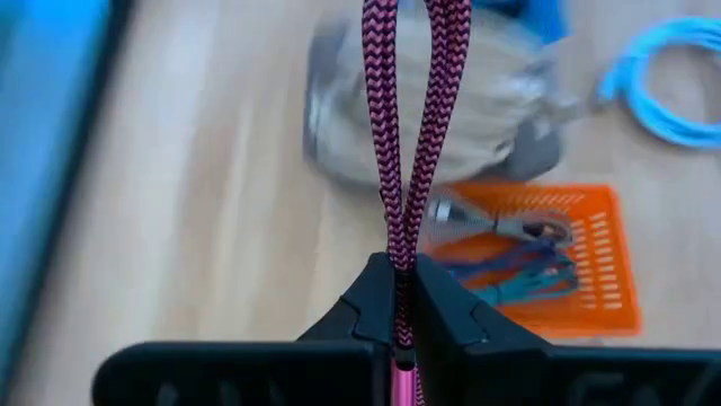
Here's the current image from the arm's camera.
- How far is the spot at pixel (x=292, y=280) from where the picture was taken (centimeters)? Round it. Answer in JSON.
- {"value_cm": 32}
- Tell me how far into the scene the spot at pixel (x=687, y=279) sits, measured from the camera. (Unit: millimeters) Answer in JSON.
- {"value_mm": 318}
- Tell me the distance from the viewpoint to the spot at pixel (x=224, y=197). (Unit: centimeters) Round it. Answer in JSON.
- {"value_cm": 34}
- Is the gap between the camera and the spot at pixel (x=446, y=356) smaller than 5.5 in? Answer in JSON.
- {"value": true}
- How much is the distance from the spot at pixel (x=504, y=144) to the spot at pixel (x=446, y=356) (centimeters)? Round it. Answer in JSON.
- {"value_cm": 21}
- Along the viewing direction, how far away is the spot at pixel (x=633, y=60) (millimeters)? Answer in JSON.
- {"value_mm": 365}
